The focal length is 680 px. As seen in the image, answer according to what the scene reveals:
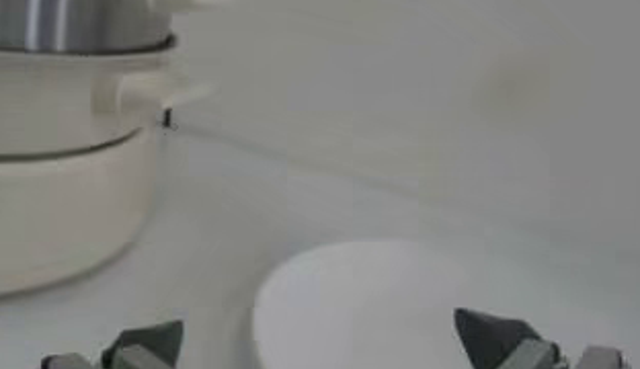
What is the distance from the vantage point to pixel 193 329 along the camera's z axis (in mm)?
411

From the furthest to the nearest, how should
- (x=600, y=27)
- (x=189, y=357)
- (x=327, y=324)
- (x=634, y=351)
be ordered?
(x=600, y=27) > (x=634, y=351) > (x=327, y=324) > (x=189, y=357)

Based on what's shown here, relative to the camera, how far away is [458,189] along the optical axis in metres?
0.734

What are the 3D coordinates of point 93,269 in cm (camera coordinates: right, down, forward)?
(-15.3, 5.7, 45.1)

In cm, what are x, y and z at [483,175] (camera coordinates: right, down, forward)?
(17.2, -1.0, 72.5)

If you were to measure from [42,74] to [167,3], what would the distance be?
7.7 cm

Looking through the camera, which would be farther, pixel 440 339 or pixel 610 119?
pixel 610 119

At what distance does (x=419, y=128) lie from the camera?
723mm

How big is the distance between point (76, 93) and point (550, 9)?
486mm

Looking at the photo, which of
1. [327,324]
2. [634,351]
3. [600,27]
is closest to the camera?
[327,324]

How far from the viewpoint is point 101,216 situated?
0.418 metres

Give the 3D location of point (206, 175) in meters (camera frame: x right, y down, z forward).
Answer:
(-0.112, -0.009, 0.659)

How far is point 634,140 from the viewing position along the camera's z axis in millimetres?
687

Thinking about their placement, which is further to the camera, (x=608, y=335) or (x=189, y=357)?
(x=608, y=335)

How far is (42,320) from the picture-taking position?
15.11 inches

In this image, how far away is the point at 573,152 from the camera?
27.60 inches

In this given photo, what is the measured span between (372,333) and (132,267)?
170 mm

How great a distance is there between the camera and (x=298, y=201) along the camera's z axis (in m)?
0.646

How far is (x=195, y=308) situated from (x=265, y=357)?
104 mm

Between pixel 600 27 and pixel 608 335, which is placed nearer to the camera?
pixel 608 335

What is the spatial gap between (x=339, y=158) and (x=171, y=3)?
0.403m

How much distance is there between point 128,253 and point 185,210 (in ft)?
0.325

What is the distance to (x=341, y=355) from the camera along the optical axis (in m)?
0.410
